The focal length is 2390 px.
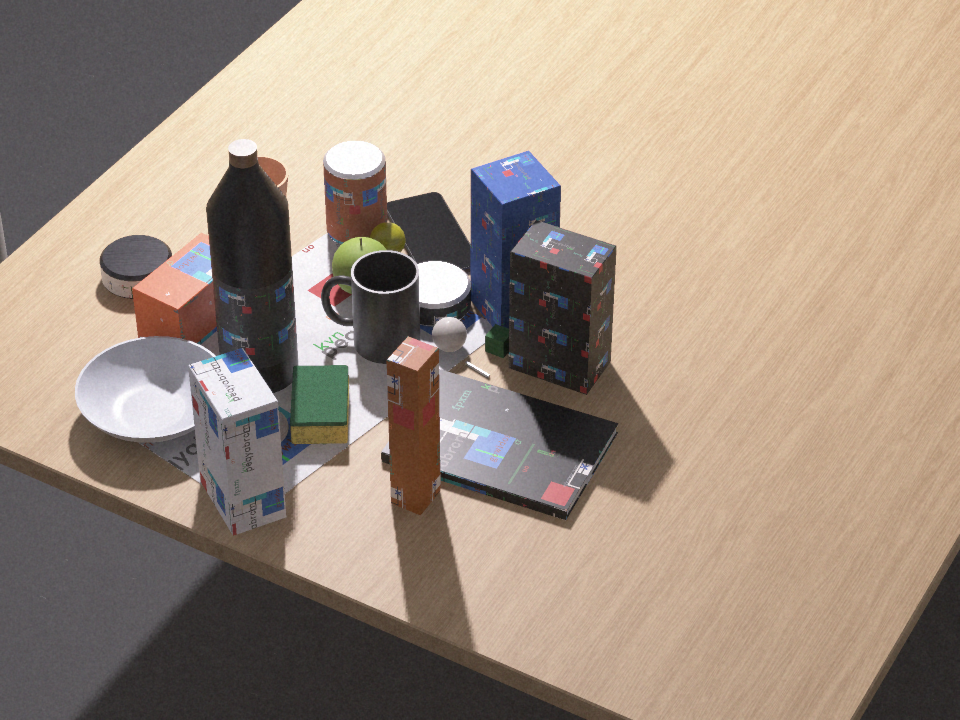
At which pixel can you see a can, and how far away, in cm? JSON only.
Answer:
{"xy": [354, 190], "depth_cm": 281.5}

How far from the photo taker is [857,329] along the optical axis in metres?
2.768

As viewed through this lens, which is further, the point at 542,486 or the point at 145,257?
the point at 145,257

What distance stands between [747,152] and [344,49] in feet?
1.861

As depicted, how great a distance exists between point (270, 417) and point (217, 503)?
152 millimetres

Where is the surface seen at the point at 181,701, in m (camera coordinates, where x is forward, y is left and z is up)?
(3.266, 0.407, -0.466)

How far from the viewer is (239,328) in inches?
103.01

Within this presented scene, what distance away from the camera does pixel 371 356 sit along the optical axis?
271.7 centimetres

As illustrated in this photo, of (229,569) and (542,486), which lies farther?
(229,569)

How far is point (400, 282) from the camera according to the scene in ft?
8.957

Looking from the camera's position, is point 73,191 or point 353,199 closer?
point 353,199

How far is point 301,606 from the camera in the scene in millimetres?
3398

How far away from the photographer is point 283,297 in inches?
102.63

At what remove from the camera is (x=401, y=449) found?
2489 mm

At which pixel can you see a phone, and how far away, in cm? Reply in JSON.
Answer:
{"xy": [430, 230], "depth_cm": 289.1}

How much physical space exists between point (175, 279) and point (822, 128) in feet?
2.898

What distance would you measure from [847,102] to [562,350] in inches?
26.60

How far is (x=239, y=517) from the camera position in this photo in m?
2.501

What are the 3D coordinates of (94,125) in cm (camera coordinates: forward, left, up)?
(426.5, 68.7, 41.8)
